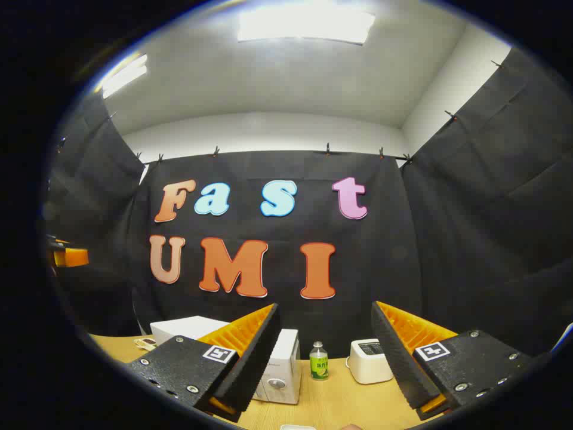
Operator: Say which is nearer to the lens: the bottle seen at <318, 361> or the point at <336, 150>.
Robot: The bottle seen at <318, 361>.
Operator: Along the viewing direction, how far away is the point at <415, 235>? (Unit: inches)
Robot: 33.5 in.
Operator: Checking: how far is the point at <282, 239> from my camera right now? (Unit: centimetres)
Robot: 89.1 cm.
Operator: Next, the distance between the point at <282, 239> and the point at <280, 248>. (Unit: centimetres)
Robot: 4.9 cm.
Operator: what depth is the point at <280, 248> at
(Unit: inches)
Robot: 34.4 in.
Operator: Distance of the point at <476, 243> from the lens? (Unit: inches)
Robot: 19.1 in.
